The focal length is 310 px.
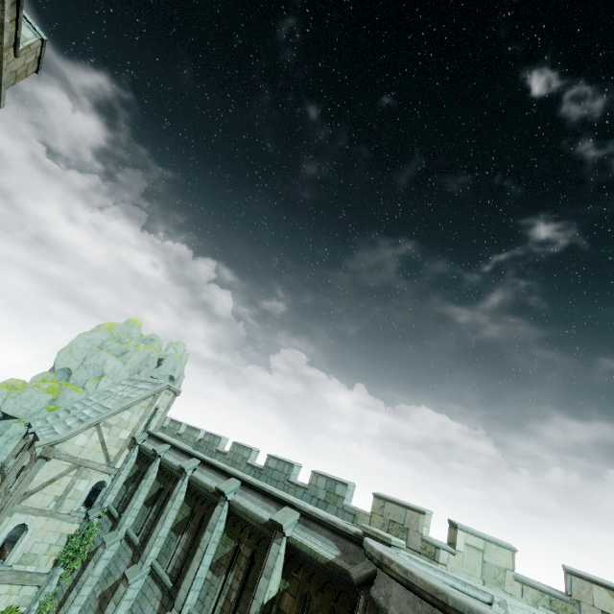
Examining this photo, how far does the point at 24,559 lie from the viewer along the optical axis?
54.5ft

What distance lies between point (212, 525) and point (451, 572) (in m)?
8.96

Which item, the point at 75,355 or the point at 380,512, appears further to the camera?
the point at 75,355

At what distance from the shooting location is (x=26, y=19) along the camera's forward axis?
258 inches

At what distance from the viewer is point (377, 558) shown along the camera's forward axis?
21.8 feet

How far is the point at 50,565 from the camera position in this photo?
17.3 meters

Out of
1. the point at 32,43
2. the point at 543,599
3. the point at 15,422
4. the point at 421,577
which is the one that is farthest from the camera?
the point at 15,422

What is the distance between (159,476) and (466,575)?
50.8ft

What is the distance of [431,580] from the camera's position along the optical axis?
542 cm

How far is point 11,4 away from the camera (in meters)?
5.34

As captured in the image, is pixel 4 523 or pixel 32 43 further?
pixel 4 523

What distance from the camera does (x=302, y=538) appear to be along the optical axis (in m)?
10.0

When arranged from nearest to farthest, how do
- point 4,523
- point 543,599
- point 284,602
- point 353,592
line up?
point 353,592 < point 284,602 < point 543,599 < point 4,523

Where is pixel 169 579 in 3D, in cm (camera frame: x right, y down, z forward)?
(-563, 1117, 1256)

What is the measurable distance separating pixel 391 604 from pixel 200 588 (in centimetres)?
935

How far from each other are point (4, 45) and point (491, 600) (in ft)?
53.0

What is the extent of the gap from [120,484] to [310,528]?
15568 millimetres

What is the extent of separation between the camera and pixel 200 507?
13977mm

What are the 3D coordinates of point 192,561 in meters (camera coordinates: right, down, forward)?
(-4.46, 9.92, 11.95)

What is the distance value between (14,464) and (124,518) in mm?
9709

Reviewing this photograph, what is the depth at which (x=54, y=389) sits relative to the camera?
30.3m

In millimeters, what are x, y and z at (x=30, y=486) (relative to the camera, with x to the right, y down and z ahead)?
(-15397, 10007, 17078)

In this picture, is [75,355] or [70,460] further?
[75,355]
